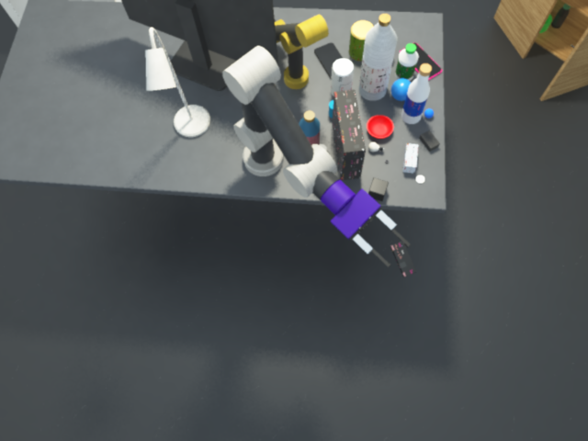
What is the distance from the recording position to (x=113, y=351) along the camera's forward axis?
6.769 feet

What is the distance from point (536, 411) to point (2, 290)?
6.987ft

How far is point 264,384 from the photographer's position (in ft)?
6.561

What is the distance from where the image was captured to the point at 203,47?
1.644 meters

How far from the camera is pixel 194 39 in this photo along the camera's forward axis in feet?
5.309

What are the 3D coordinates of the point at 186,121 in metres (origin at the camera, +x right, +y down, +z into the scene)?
(-0.336, -0.310, 1.658)

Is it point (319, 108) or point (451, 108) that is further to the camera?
point (451, 108)

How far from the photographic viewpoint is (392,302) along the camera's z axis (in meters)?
2.101

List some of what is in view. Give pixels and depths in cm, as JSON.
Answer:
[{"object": "monitor", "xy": [209, 32], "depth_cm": 159.6}, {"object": "box", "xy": [402, 259], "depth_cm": 121.5}, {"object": "ball", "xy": [401, 89], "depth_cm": 162.5}]

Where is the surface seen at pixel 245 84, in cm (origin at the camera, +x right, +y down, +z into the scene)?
(-10.7, -30.1, 117.8)

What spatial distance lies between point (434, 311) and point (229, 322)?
802 mm

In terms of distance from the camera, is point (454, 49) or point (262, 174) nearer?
point (262, 174)

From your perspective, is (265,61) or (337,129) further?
(337,129)

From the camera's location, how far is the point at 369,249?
4.150 feet

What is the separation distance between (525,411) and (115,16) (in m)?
2.029

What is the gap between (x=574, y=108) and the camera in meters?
2.403

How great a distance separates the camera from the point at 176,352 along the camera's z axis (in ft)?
6.740

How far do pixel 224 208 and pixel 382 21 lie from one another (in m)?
1.123
